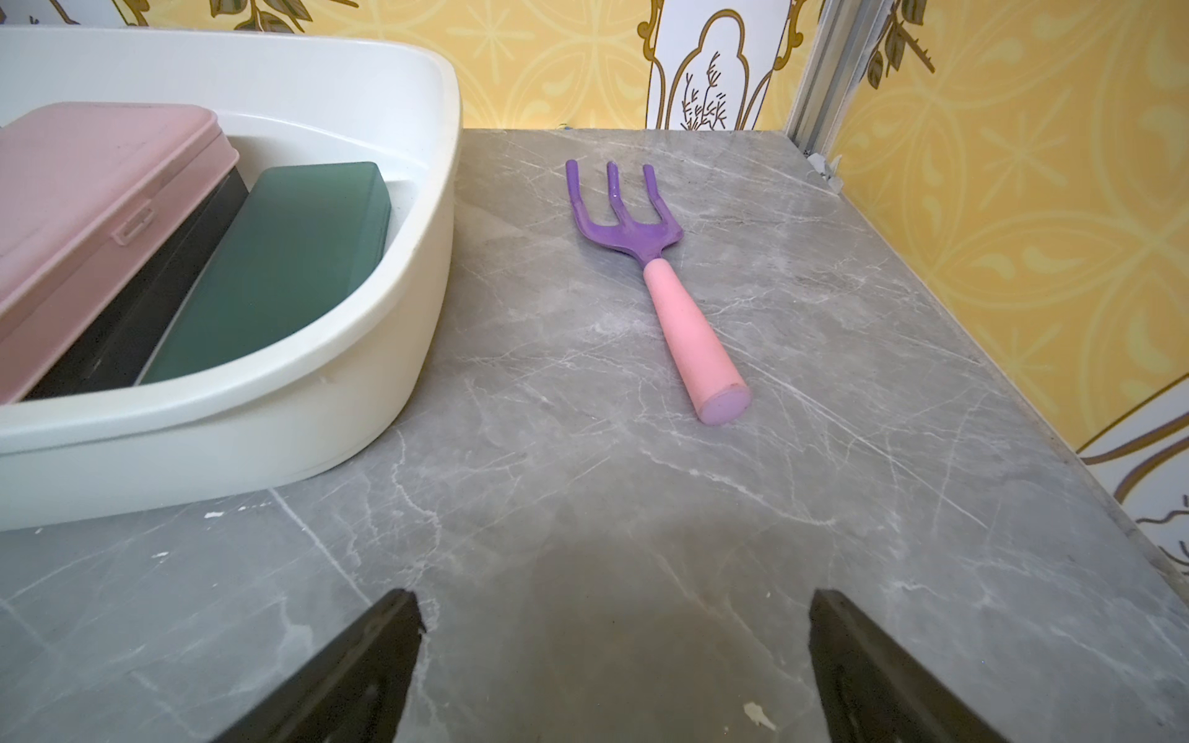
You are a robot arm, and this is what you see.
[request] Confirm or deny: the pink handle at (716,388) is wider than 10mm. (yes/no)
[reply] Yes
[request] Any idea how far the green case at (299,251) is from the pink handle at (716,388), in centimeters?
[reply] Roughly 22.1cm
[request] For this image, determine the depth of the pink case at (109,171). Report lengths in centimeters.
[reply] Roughly 19.7cm
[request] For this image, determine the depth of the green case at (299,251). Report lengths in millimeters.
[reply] Roughly 217mm
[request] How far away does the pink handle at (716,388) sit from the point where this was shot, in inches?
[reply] Roughly 7.5in
